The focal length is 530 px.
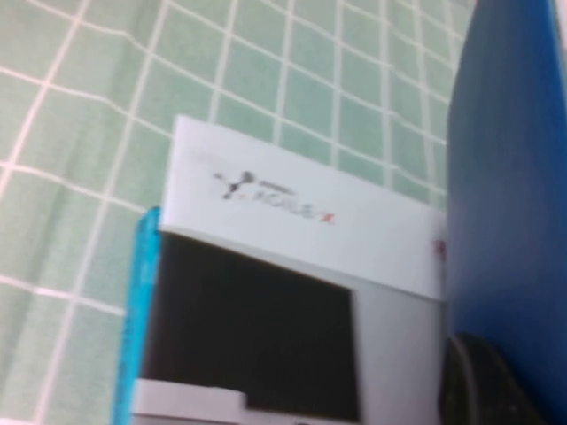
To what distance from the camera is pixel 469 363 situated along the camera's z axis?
0.095m

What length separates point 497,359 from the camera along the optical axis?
0.323ft

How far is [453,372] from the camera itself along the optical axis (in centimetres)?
10.3

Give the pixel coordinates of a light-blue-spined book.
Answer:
(140, 293)

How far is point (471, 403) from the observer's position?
0.278 ft

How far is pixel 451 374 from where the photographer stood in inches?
4.09

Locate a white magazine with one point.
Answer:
(292, 230)
